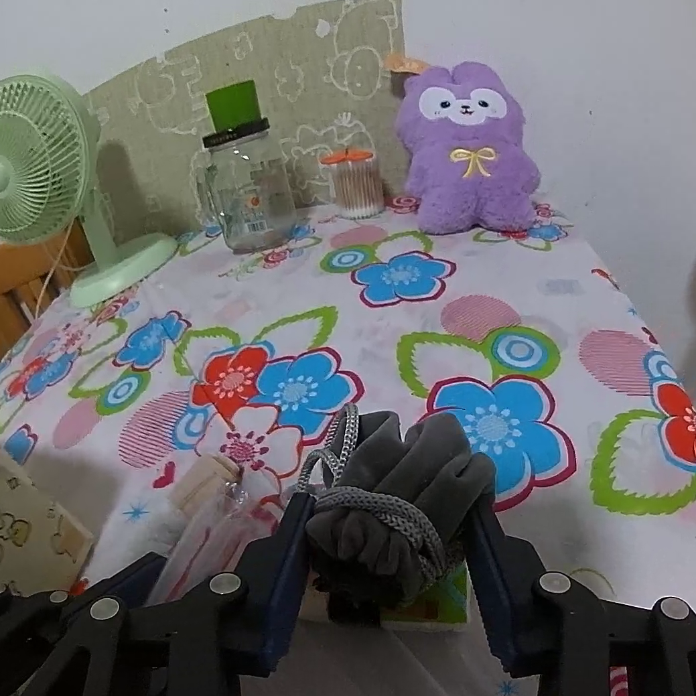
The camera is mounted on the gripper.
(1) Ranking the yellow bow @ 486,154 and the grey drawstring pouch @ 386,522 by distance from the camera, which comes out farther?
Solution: The yellow bow is more distant.
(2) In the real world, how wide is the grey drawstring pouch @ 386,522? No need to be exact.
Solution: I'd put it at 4 centimeters.
